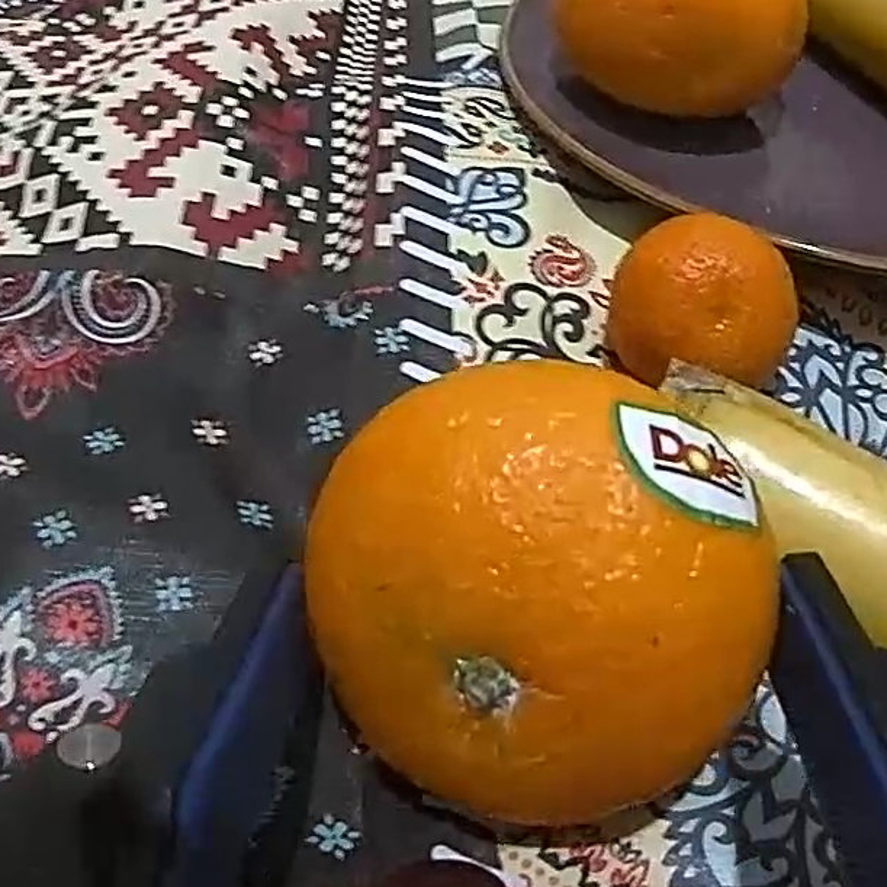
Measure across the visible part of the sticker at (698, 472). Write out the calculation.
Physical size ≈ 2.1 cm
Opposite edges: (615, 413), (759, 516)
Size in pixels = sqrt((759 - 615)^2 + (516 - 413)^2) = 177 px
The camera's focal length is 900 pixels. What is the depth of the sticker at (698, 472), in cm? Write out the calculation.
Depth = focal length * physical size / size in pixels = 900 * 2.1 / 177 = 10.7 cm
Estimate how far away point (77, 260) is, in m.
0.17
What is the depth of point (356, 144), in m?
0.21
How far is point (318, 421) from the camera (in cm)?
15.9
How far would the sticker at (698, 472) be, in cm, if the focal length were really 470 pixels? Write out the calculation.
Depth = focal length * physical size / size in pixels = 470 * 2.1 / 177 = 5.6 cm
